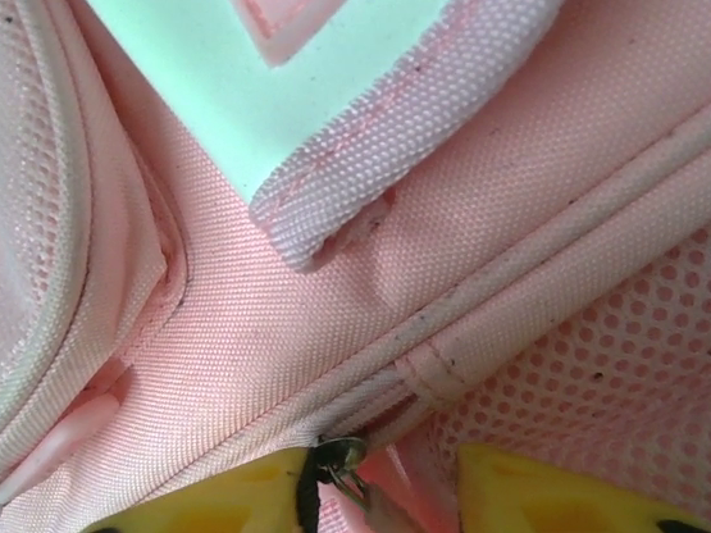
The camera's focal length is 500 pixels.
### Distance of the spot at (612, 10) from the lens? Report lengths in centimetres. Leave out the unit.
6.1

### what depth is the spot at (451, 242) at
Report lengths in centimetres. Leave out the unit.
7.1

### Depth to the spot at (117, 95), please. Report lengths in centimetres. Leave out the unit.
9.1

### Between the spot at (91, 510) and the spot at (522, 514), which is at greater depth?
spot at (91, 510)

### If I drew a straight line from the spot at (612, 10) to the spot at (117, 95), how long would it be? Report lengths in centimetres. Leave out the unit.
8.1

